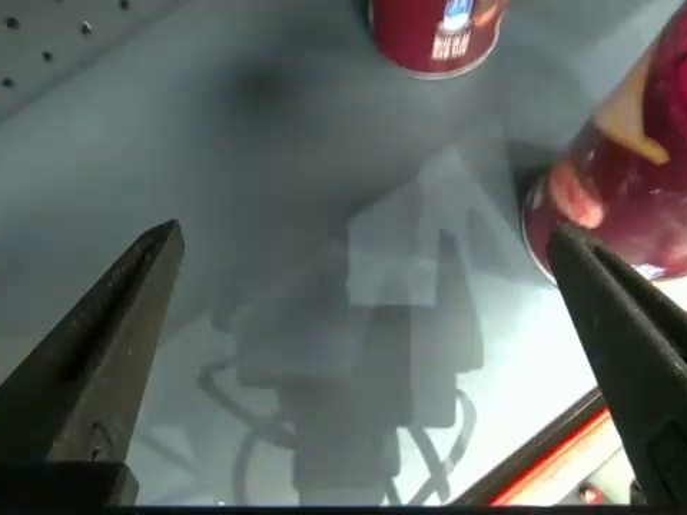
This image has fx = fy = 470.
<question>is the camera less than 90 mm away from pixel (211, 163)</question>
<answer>No.</answer>
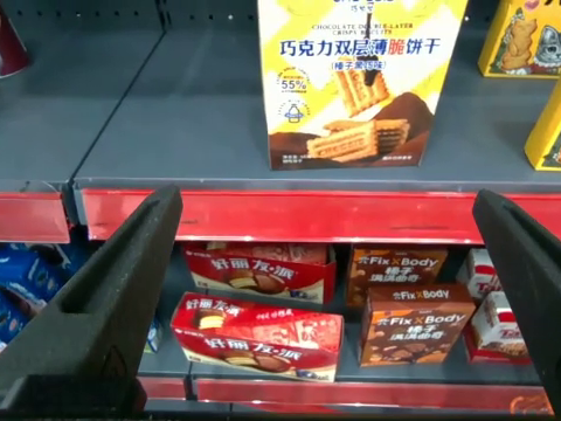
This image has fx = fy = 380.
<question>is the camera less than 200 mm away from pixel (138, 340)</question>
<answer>Yes.</answer>
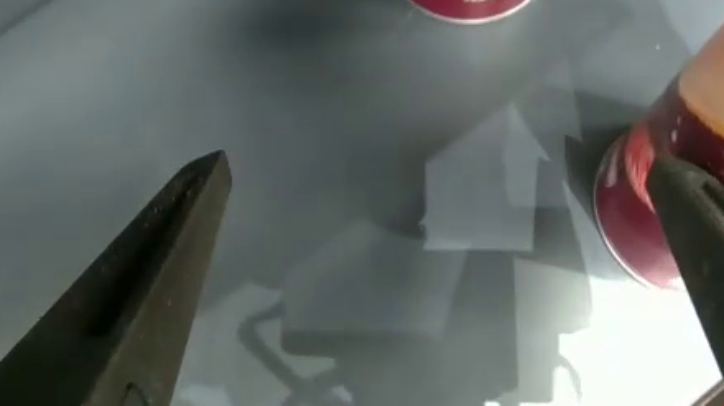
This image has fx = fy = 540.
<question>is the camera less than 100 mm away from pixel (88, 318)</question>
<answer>Yes.</answer>
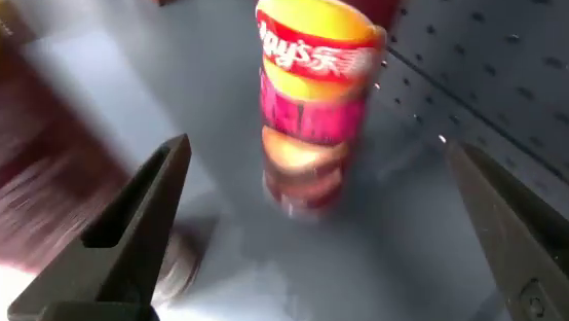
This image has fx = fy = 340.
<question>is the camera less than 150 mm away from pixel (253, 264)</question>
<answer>No.</answer>
